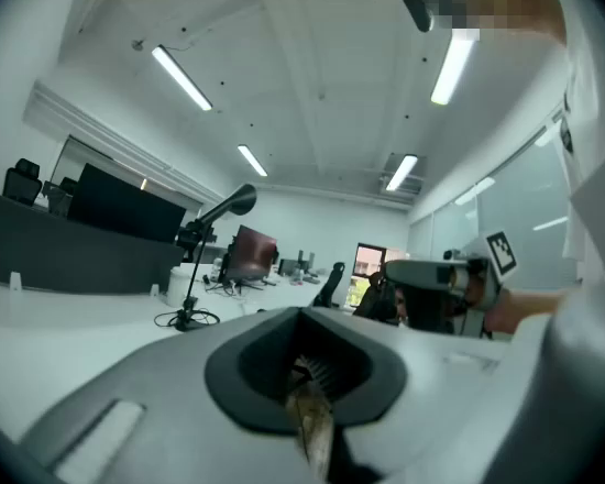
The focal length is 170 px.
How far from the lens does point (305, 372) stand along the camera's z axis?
131.6cm

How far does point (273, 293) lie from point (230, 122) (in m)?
3.60

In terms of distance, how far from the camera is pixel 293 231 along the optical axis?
4.68 m

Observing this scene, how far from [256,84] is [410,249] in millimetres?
4620

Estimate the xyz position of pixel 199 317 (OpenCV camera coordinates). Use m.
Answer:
(-0.444, 0.337, 0.625)

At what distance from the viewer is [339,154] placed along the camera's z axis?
3638mm

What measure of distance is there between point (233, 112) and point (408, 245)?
5.01 metres

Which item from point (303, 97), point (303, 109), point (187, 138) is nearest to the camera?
point (303, 97)

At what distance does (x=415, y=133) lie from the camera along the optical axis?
2.43 meters

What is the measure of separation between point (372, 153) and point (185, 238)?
14.111ft

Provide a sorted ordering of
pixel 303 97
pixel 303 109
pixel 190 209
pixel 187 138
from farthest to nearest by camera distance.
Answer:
1. pixel 190 209
2. pixel 187 138
3. pixel 303 109
4. pixel 303 97

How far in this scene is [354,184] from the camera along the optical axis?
4.42 m

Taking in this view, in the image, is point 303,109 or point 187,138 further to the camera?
point 187,138

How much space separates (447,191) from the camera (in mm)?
2265

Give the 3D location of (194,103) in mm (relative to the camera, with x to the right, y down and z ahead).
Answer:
(-2122, -2694, 2252)

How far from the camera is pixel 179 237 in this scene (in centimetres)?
259.1

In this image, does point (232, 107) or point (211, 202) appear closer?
point (232, 107)

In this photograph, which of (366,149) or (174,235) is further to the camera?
(366,149)

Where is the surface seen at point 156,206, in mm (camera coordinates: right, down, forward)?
(-773, -179, 690)

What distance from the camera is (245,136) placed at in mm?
3438

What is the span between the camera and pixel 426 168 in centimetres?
311.1

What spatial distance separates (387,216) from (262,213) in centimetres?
364.9

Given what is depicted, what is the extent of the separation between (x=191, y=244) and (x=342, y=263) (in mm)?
2859
